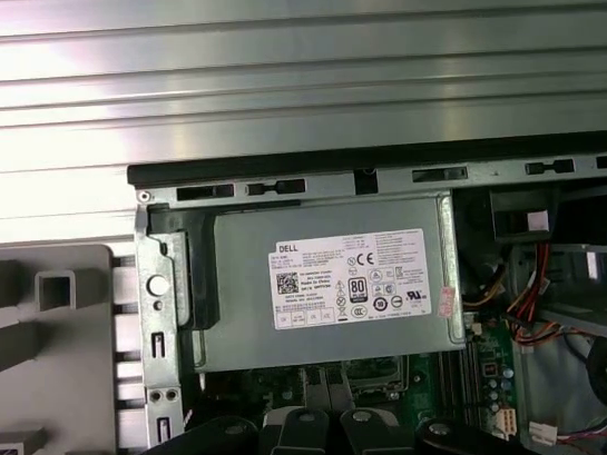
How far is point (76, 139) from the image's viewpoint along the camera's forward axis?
0.37 meters

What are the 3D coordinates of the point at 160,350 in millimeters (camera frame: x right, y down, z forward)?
(-64, 56, 198)

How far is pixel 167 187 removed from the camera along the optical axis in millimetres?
205

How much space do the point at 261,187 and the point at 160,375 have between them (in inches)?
3.80

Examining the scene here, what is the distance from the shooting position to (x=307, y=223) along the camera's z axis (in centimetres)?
21.6

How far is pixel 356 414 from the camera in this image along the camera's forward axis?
0.374 ft

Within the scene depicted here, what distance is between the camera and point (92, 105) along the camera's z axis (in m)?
0.37

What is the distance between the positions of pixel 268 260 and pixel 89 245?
22.0 cm

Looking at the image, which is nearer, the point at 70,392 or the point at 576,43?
the point at 70,392

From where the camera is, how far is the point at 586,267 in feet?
1.22

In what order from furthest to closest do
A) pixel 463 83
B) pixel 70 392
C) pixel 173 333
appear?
pixel 463 83, pixel 70 392, pixel 173 333

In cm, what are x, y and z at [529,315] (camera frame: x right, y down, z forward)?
(16.4, 6.4, 32.0)

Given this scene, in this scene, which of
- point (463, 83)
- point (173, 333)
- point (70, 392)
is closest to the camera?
point (173, 333)

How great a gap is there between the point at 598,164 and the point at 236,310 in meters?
0.19

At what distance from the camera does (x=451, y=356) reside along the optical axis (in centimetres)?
35.3

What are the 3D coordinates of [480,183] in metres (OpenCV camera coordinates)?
(0.085, -0.021, 0.212)

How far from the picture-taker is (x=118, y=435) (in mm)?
363

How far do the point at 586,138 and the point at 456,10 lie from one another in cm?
23.0

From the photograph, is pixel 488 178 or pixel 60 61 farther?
pixel 60 61

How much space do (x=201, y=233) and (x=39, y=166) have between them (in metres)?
0.25

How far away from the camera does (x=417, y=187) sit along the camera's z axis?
0.21 metres

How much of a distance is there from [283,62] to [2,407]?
371 millimetres

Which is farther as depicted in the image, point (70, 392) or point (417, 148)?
point (70, 392)
